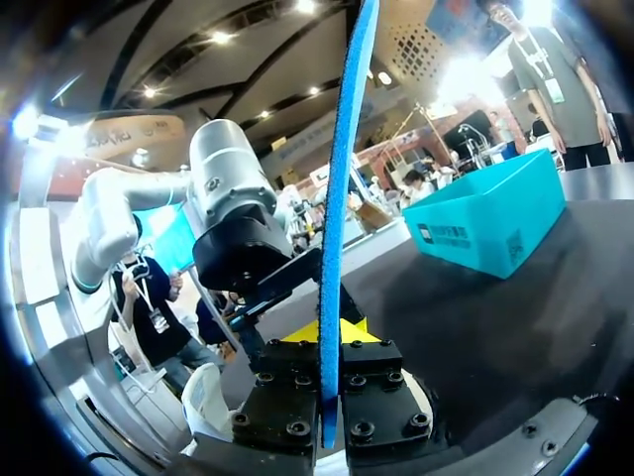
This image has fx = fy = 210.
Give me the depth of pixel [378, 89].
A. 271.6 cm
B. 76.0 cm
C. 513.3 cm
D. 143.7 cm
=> C
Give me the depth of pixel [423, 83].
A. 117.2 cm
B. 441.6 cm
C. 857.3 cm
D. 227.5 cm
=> B
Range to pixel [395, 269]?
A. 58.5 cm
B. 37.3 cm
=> A
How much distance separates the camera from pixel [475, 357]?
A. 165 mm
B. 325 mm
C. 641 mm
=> A
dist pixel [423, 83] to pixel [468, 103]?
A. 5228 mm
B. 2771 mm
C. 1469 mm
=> C
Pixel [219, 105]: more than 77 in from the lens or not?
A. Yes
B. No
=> A
